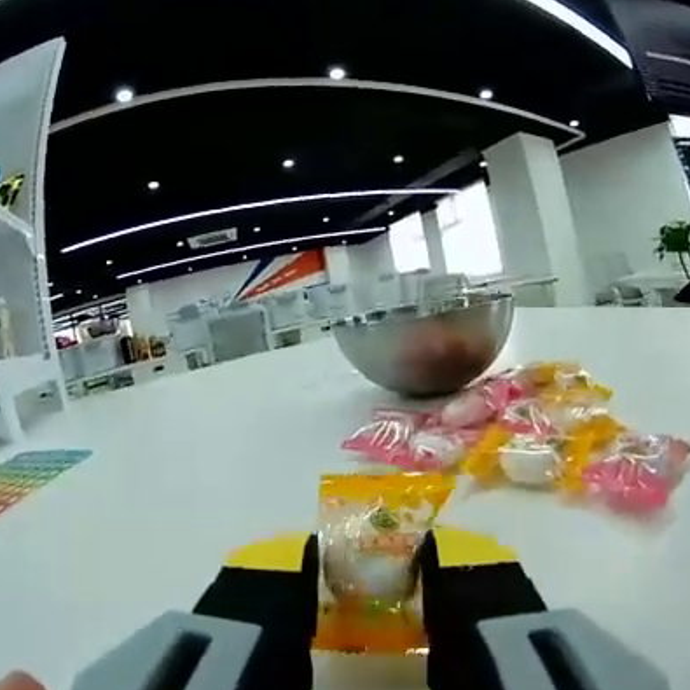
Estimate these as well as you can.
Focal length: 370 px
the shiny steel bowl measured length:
5.9 inches
